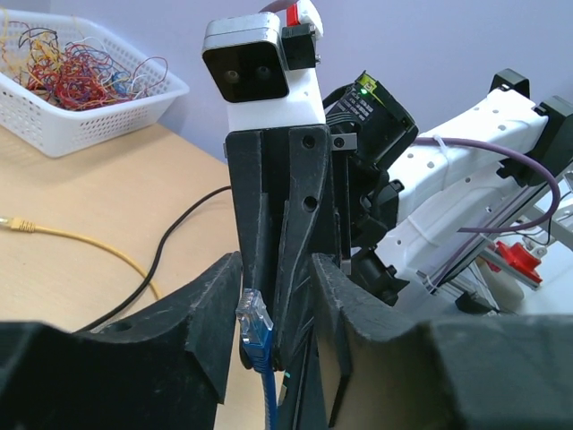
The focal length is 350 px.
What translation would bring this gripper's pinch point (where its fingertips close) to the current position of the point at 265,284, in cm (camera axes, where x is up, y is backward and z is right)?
(-1.4, -1.8, -0.5)

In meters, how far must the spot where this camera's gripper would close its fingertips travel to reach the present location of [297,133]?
0.073

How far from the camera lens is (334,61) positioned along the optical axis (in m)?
0.668

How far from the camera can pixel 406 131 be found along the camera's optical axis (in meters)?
0.272

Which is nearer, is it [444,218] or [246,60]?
[246,60]

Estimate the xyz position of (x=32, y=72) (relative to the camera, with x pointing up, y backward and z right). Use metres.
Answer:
(0.252, -0.590, -0.437)

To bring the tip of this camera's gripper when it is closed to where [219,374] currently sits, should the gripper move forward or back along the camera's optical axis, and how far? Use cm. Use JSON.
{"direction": "back", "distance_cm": 4.2}

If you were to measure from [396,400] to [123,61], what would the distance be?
2.794 feet

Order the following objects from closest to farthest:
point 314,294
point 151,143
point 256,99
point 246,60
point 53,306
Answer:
point 314,294 < point 246,60 < point 256,99 < point 53,306 < point 151,143

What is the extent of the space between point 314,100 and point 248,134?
0.145 ft

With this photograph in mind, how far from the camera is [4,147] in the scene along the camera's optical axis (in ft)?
1.620

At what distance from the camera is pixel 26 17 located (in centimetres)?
58.6

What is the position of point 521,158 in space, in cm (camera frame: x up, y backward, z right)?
(6.5, -36.7, 24.6)

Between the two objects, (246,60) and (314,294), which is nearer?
(314,294)

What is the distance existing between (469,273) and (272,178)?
934 millimetres

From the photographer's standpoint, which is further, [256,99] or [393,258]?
[393,258]

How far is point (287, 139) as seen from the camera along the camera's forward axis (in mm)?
191

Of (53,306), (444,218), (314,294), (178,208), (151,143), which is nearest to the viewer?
(314,294)

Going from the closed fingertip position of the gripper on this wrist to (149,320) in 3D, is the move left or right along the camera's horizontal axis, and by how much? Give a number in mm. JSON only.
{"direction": "left", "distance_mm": 25}

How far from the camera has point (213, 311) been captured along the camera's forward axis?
0.099 m

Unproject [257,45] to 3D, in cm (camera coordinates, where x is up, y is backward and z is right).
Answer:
(8.7, -17.4, -1.6)

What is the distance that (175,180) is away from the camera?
64.6 cm

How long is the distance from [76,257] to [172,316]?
1.366 feet

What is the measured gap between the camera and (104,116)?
0.532 metres

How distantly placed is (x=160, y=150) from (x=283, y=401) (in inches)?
20.19

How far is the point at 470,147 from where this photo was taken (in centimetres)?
34.2

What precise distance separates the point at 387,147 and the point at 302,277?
0.490ft
